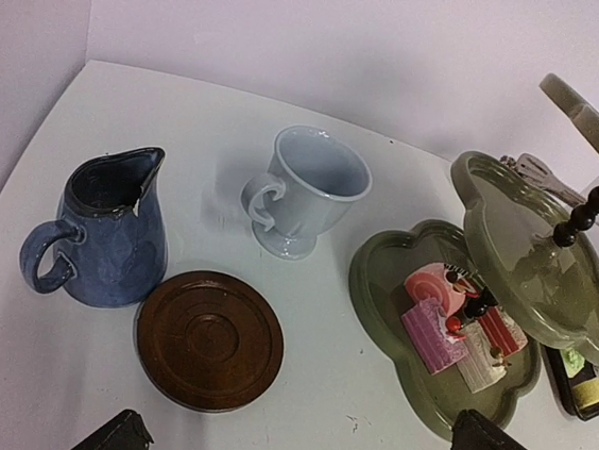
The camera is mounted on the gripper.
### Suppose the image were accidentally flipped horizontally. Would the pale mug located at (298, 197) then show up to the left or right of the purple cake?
right

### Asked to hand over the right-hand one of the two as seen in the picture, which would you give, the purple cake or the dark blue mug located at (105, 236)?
the purple cake

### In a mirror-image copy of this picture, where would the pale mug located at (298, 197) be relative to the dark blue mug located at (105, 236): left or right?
left

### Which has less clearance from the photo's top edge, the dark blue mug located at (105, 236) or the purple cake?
the dark blue mug

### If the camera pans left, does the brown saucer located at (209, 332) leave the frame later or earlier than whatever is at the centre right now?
later

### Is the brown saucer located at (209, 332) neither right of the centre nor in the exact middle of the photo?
yes

